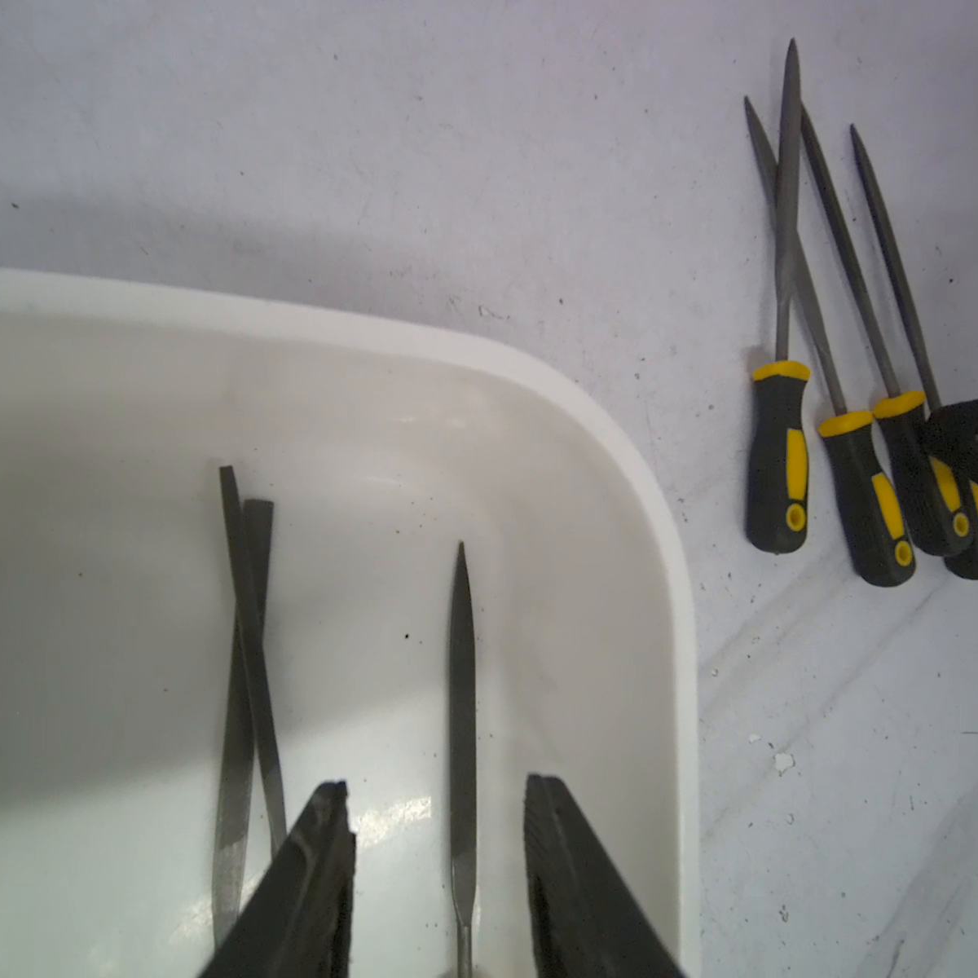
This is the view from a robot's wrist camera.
<question>Based on this wrist cam shot, is the blade seen at (787, 181) left of where the TCP is now?
(a) No (b) Yes</question>
<answer>a</answer>
<question>I need the approach-axis distance from the fingertips to the blade seen at (787, 181).
(a) 251 millimeters (b) 173 millimeters</question>
<answer>b</answer>
